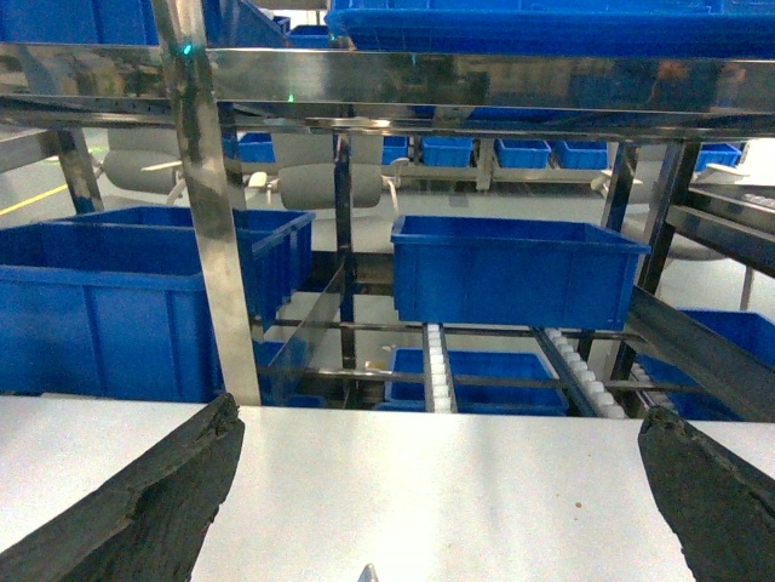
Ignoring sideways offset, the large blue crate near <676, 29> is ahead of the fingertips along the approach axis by 33 centimetres.
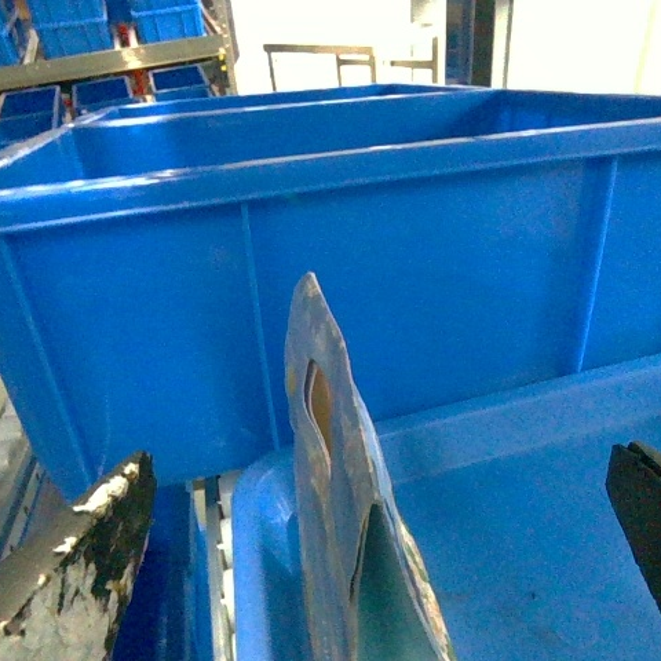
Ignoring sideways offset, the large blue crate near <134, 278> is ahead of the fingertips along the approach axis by 15 centimetres.
